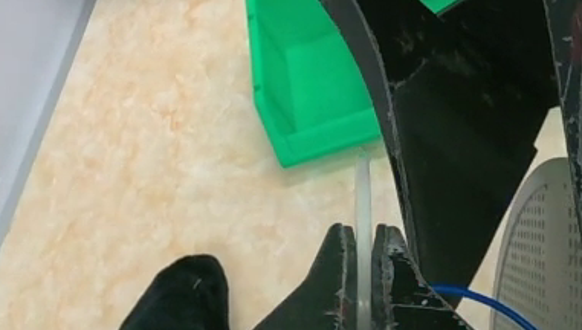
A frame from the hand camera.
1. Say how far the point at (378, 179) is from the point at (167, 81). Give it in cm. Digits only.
29.8
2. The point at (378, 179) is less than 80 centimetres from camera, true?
yes
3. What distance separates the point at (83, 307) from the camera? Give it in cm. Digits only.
65.8
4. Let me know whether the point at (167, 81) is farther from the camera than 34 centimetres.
yes
